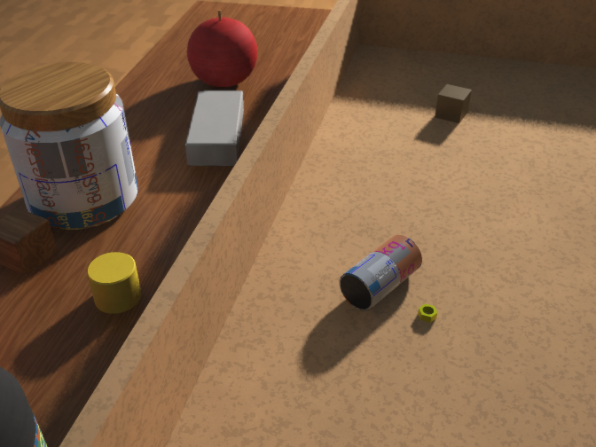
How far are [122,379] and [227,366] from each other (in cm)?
10.2

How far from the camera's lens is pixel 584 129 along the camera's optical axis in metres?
0.56

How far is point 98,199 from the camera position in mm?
437

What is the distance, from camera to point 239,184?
367 mm

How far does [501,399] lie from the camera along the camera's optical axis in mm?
340

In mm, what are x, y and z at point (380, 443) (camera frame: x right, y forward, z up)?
(41, 319, -109)

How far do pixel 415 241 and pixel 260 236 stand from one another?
106 millimetres

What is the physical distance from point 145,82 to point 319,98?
199 millimetres

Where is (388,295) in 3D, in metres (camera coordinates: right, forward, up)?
(0.056, 0.399, -0.045)

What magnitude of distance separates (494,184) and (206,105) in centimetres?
24.7

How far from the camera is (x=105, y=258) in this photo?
0.39 metres

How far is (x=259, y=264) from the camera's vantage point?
0.42 metres

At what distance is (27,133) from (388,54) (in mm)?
404

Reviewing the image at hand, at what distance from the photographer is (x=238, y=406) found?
334mm

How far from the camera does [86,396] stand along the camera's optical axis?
341 millimetres

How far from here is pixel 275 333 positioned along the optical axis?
14.72 inches

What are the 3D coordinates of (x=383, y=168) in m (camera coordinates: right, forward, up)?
(0.068, 0.509, 0.043)
